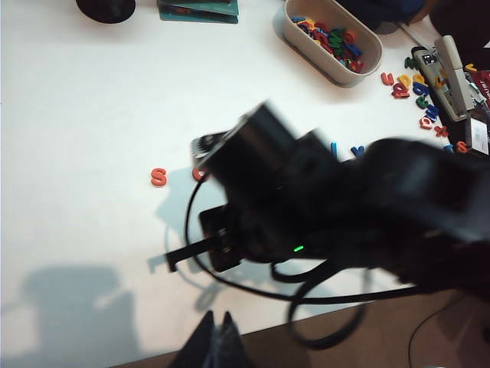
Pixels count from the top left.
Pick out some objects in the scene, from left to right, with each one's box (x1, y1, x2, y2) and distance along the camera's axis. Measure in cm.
- beige plastic container: [283, 0, 383, 87]; 62.5 cm
- grey stapler: [413, 35, 474, 121]; 67.1 cm

